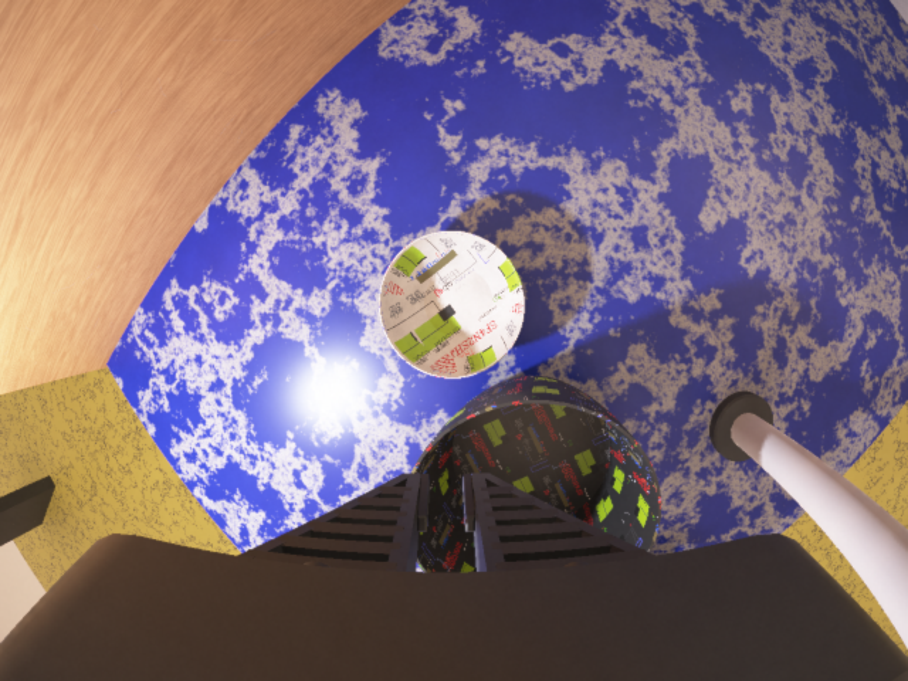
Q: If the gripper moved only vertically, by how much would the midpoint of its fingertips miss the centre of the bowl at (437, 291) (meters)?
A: 0.064 metres.
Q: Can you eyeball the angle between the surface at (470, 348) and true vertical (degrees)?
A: 48°.
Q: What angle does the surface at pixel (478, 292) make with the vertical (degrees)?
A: 90°.
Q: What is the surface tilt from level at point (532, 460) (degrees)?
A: 0°.
